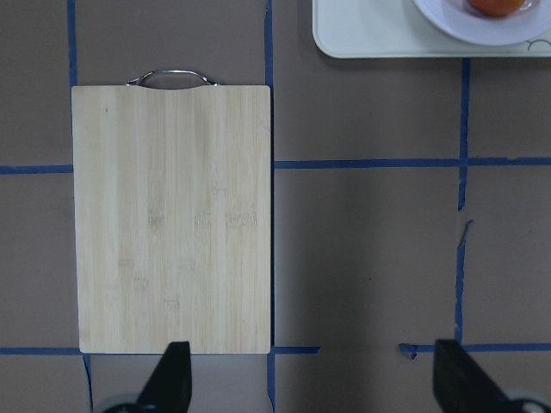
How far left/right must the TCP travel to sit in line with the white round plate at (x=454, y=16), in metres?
It comes to 0.185 metres right.

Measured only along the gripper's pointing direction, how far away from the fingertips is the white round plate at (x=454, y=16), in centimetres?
About 32.1 centimetres.

